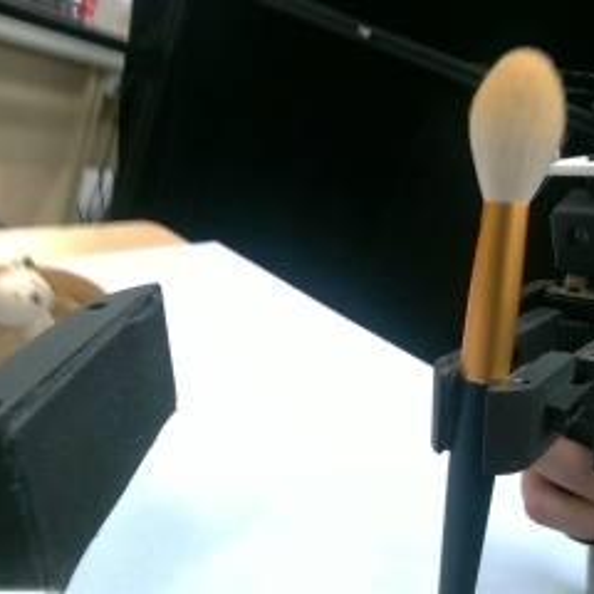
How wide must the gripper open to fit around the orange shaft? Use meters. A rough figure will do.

0.01

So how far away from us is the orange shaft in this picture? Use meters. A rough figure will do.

0.13

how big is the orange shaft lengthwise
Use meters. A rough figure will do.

0.05

